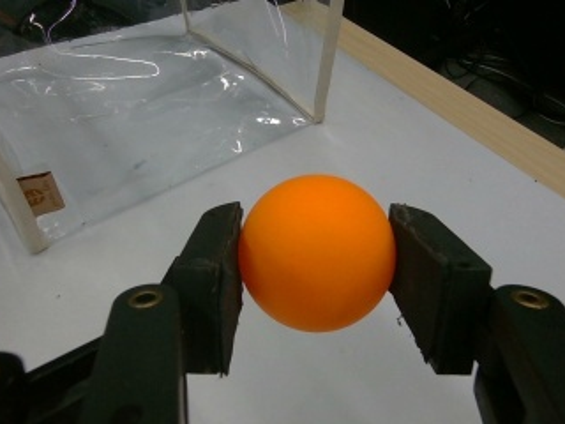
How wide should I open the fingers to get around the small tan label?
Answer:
1.8 centimeters
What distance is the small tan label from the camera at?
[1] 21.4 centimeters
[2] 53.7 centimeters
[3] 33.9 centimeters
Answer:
1
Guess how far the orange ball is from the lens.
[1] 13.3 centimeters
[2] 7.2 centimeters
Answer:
2
